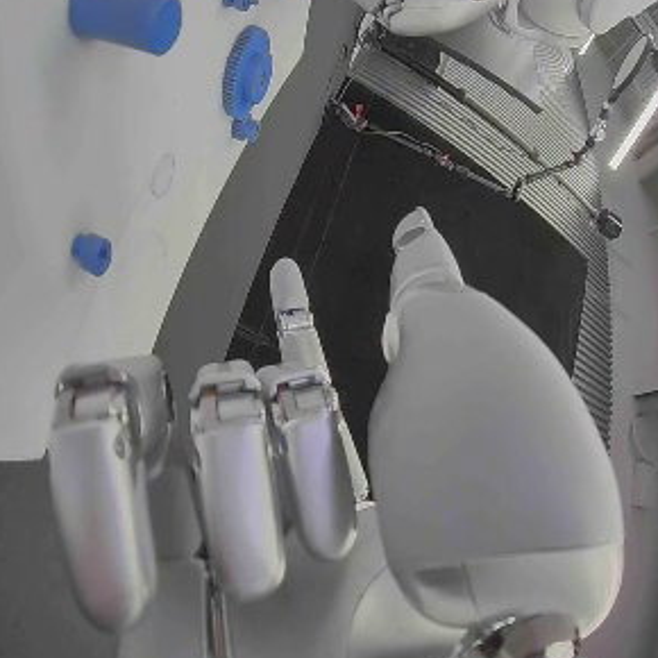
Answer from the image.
Seen from the camera, the spot at pixel <198, 164> lies at a depth of 211 millimeters.
The spot at pixel <634, 461> lies at roughly 1194 millimeters from the camera.
The depth at the spot at pixel <384, 144> is 985 millimeters.
The z-distance from the camera to the spot at pixel <237, 123> is 236 millimeters.
